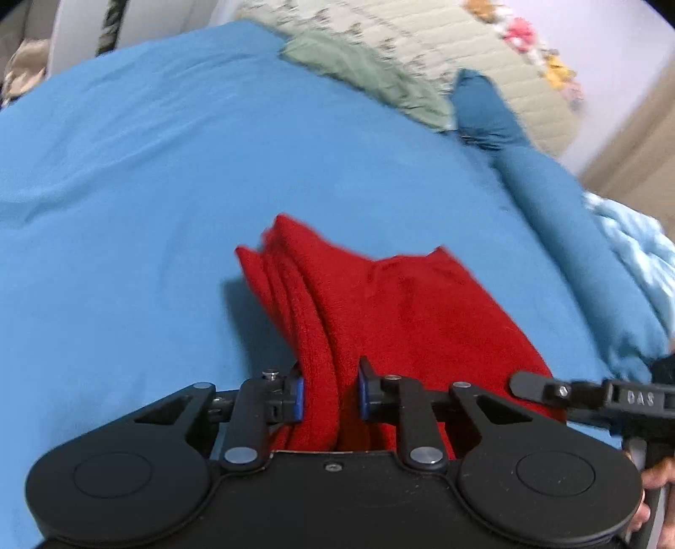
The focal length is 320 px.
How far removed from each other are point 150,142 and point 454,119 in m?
1.298

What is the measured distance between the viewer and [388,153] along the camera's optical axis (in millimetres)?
587

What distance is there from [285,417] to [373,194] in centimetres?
39.4

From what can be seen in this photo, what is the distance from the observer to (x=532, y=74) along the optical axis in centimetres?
106.6

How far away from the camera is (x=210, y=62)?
498mm

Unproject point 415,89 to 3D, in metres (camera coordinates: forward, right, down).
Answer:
(0.919, 0.292, -0.730)

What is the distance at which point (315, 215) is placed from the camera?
34.1 cm

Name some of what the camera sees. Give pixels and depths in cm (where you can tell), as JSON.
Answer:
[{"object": "blue sheet", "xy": [126, 190], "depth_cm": 23.0}, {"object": "red cloth", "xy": [379, 322]}]

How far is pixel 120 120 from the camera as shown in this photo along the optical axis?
27.4 cm

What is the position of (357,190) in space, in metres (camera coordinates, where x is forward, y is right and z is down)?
(0.426, 0.034, -0.147)

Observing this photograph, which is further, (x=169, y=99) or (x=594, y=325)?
(x=594, y=325)

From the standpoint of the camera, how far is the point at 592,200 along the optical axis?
0.772 m

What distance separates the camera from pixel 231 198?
29.3 cm

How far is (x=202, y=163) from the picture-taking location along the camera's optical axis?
0.991 feet

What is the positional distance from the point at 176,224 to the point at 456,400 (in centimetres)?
24.8

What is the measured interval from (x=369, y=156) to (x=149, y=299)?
18.22 inches

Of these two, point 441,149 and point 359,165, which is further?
point 441,149
